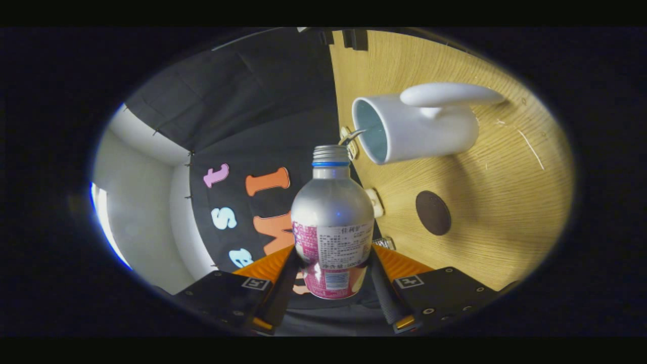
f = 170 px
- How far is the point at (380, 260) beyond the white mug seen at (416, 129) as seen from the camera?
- Approximately 2.3 centimeters
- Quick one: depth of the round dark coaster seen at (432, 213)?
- Approximately 18.9 centimeters
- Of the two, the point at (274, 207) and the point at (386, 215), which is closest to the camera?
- The point at (386, 215)
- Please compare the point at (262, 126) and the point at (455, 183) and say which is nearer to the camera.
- The point at (455, 183)
